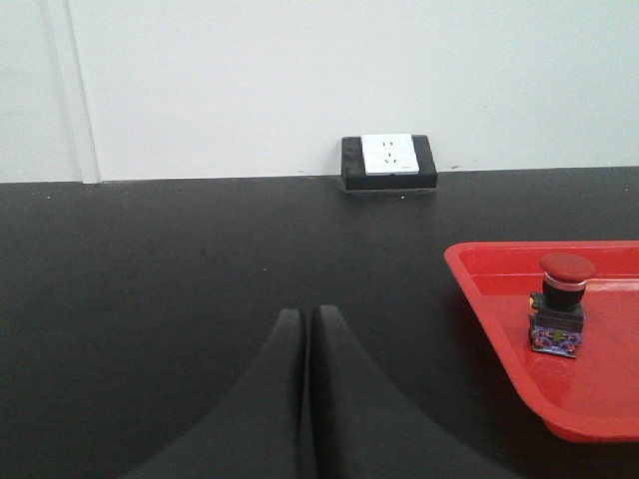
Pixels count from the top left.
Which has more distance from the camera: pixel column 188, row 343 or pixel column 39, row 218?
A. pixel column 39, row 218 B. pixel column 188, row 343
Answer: A.
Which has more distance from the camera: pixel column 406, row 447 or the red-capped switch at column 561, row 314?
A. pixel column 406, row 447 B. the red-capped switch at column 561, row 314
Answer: B.
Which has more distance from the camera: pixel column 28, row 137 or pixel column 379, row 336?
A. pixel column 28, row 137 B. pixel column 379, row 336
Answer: A.
